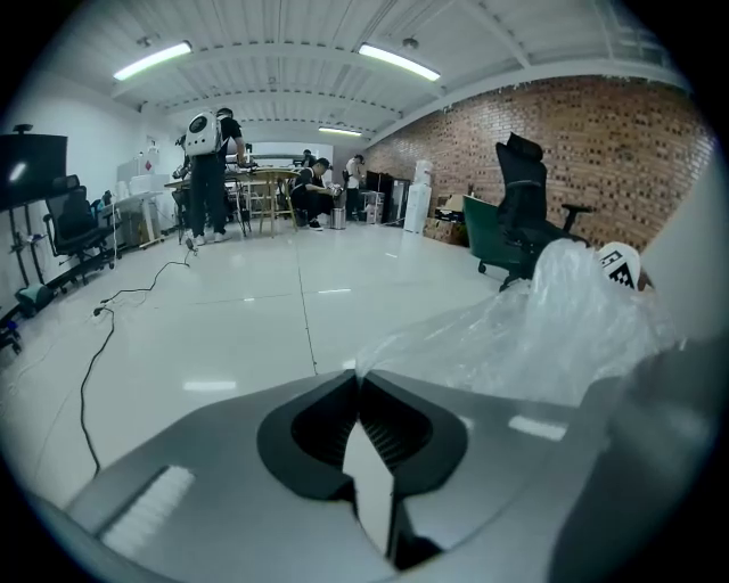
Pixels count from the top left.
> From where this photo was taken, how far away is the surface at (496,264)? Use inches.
41.9
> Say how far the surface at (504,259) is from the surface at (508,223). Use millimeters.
862
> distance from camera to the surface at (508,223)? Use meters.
0.797
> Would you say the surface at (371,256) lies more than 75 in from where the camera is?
no
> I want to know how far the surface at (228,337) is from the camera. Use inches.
16.6
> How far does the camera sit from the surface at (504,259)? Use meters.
1.429
